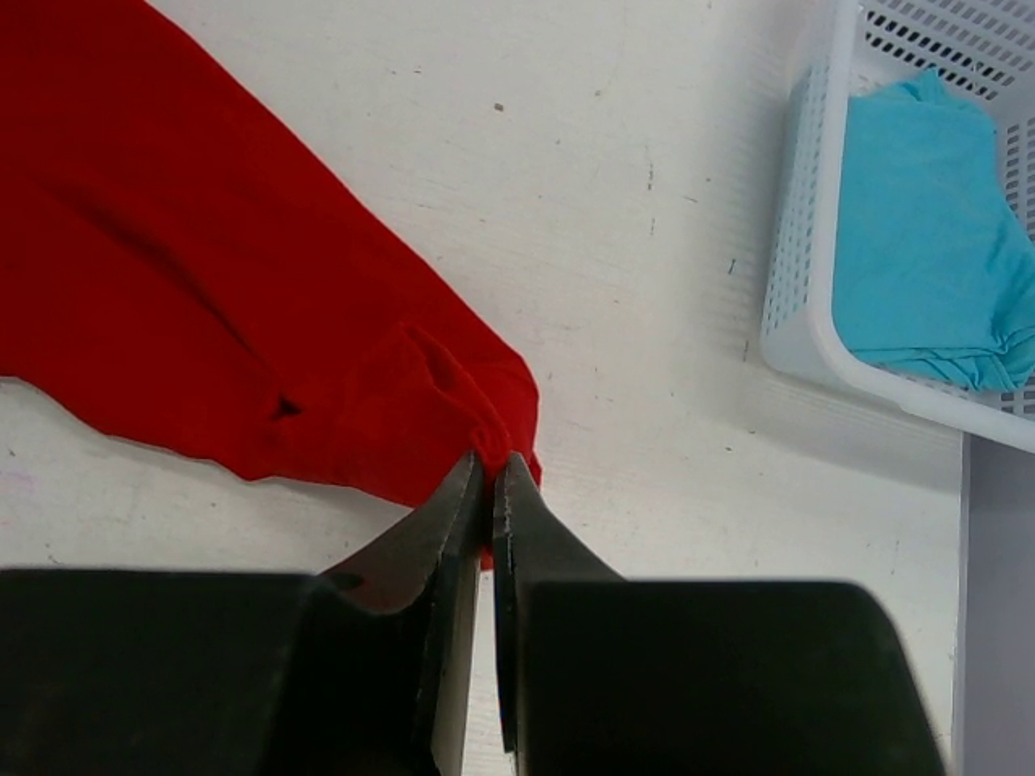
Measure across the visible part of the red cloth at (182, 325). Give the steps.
Physical span ≈ 18.1 cm
Edges: (91, 423), (327, 170)
Span in pixels = √((327 − 91)² + (423 − 170)²) = 346 px
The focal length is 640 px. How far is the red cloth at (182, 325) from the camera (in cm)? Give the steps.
Distance from the camera = focal length × physical span / span in pixels = 640 × 18.1 / 346 = 33.5 cm
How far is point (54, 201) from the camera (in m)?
0.318
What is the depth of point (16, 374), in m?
0.305
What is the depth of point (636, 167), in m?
0.431
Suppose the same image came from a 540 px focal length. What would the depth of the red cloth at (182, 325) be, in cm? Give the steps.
Distance from the camera = focal length × physical span / span in pixels = 540 × 18.1 / 346 = 28.2 cm
